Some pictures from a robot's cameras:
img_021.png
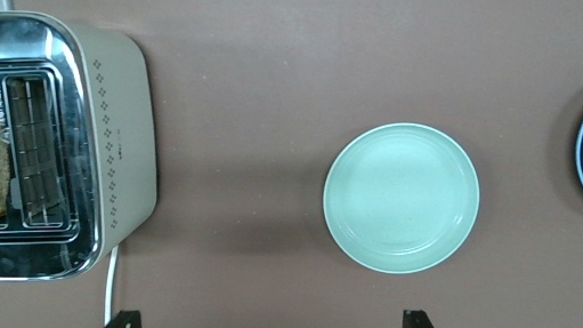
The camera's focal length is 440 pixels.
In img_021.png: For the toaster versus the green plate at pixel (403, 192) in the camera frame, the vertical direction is up.
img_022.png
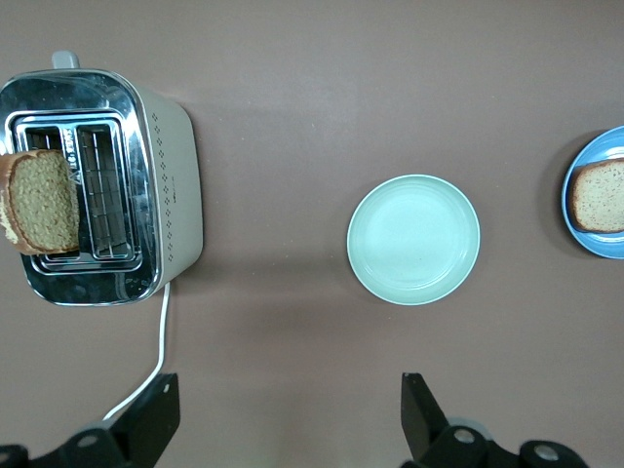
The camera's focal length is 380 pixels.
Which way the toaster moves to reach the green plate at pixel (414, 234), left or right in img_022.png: right.
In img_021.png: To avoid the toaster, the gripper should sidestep right.
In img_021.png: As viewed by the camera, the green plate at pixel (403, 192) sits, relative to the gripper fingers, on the right.
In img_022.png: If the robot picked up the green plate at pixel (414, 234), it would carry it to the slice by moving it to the left in the frame.
